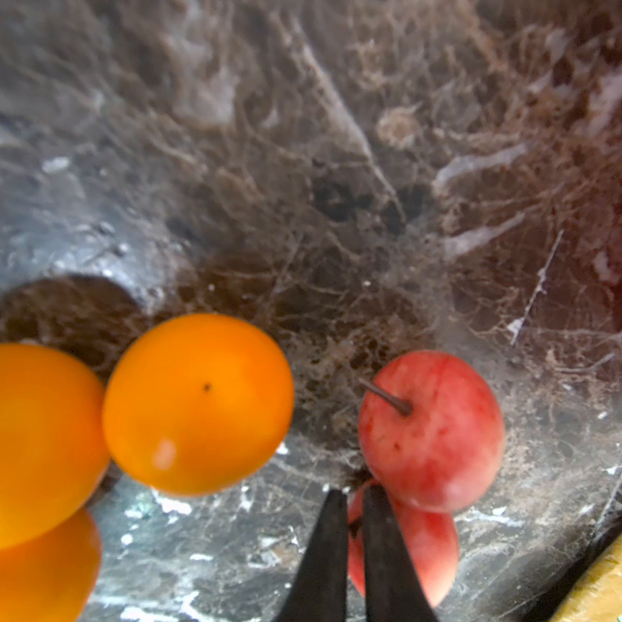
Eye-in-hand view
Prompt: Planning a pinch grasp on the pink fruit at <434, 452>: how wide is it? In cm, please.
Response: ~3.3 cm.

